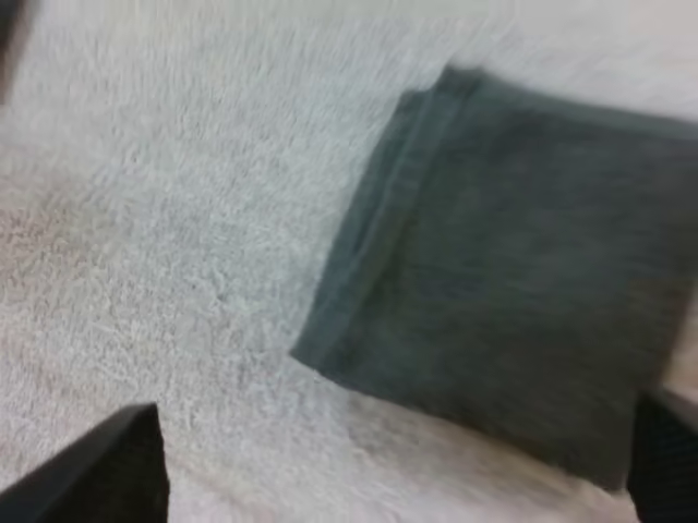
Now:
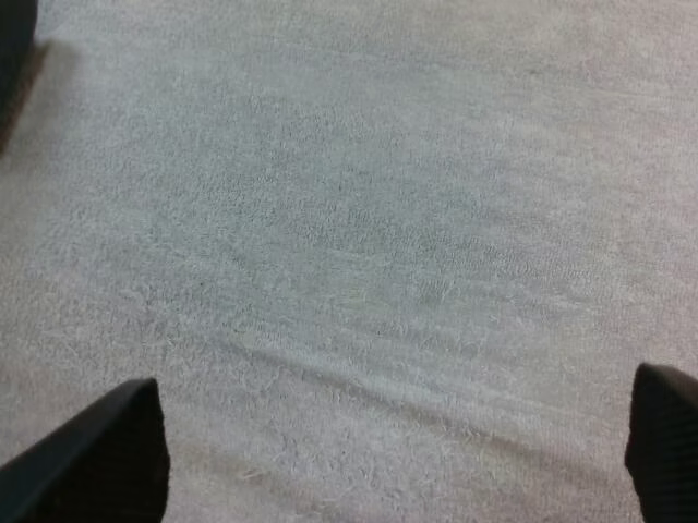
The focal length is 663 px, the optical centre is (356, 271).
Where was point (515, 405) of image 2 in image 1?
out of view
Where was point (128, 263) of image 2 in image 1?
[187, 218]
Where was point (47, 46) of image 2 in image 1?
out of view
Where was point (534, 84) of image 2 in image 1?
out of view
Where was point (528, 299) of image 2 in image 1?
out of view
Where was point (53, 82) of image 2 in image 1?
out of view
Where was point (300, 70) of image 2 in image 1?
out of view
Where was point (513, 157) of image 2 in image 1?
out of view
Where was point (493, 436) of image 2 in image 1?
out of view
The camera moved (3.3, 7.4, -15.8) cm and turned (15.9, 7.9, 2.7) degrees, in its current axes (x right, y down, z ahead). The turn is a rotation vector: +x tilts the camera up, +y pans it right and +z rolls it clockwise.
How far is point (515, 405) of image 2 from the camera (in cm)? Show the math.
Same point in image 1: out of view, so can't triangulate
Depth: about 39.2 cm
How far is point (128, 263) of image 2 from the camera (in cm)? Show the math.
Same point in image 1: (187, 218)
Lens distortion: small
Corrected for the turn = (187, 218) rotated by (-15.9, -7.9, -2.7) degrees = (83, 417)
Disparity in y = 417 - 263 = 154 px
Pixels from centre = 417 - 271 = 146 px
Depth = (focal length * move down - pixels from centre * move ahead) / disparity = (663 * 7.4 - 146 * (-15.8)) / 154 = (4906.2 - (-2306.8)) / 154 = 7213 / 154 = 46.8 cm
